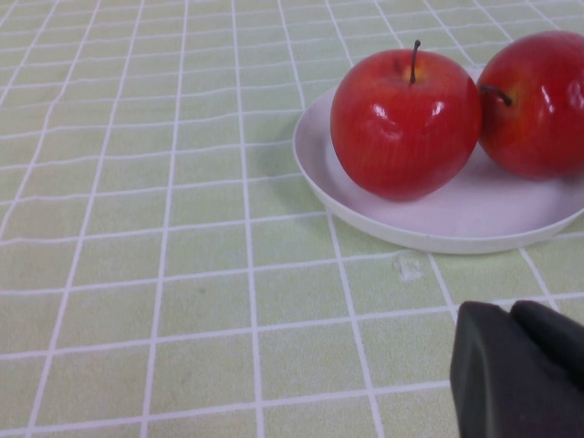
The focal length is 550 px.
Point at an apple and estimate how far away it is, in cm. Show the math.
Position in the image: (406, 109)
Endpoints: (365, 189), (441, 56)
Size in pixels = √((441 - 365)² + (189 - 56)²) = 153 px
True size ≈ 8.1 cm
Distance from the camera = focal length × true size / size in pixels = 550 × 8.1 / 153 = 29.1 cm
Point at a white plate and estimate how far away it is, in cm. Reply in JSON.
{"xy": [489, 210], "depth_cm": 31.1}
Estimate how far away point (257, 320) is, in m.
0.266
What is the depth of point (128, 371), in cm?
25.0
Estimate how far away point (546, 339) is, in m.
0.092
